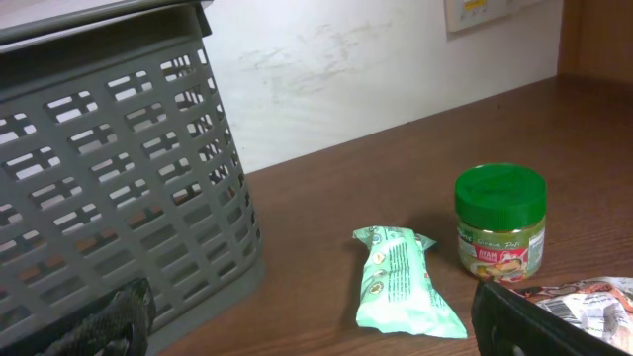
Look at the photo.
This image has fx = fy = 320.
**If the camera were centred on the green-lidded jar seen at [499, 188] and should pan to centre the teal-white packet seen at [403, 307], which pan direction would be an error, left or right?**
right

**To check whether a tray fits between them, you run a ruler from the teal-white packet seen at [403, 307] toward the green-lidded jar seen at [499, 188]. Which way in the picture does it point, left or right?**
right

